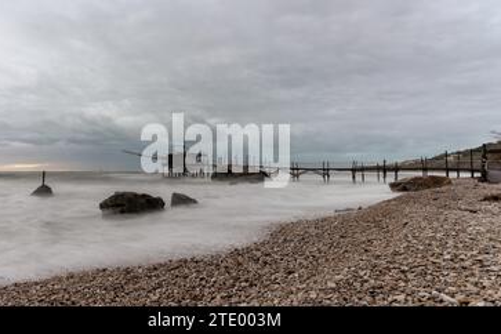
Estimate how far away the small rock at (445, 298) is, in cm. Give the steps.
Edge pixels: (431, 291), (459, 304)
True size ≈ 36.3 cm
Size in pixels = √((459 − 431)² + (304 − 291)²) = 31 px
Focal length ≈ 380 px
Depth = focal length × true size / size in pixels = 380 × 36.3 / 31 = 445.0 cm
